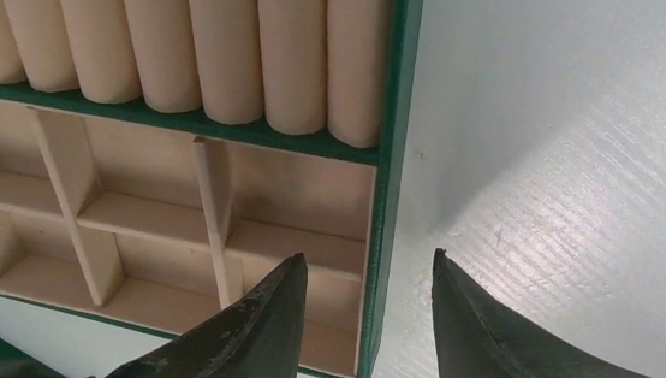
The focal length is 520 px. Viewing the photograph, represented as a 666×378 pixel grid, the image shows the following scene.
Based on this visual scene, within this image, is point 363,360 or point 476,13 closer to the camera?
point 476,13

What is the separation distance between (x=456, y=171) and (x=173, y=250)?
0.101 metres

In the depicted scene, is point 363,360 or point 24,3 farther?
point 363,360

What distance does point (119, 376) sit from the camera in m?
0.074

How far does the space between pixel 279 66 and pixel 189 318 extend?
0.110 m

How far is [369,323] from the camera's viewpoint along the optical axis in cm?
15.3

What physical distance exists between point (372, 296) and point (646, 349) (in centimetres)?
9.2

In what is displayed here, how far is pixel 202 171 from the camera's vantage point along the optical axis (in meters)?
0.141

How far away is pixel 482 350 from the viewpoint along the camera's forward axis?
0.081 meters

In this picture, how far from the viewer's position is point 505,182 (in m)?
0.139

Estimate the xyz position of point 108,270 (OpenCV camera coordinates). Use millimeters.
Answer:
(-79, 29, 189)

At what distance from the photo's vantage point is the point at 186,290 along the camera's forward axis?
7.62 inches

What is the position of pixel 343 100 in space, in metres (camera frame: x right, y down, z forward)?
(0.003, -0.020, 0.117)

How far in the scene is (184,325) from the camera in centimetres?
18.9

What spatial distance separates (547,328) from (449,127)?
7.8 cm

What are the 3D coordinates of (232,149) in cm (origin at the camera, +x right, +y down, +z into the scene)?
(-2.9, -1.1, 15.5)

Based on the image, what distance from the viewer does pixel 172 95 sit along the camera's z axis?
0.430ft

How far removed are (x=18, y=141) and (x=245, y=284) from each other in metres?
0.086

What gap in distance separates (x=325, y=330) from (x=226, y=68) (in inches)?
3.80

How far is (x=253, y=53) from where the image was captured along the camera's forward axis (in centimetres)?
12.1

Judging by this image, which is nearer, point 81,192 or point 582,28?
point 582,28
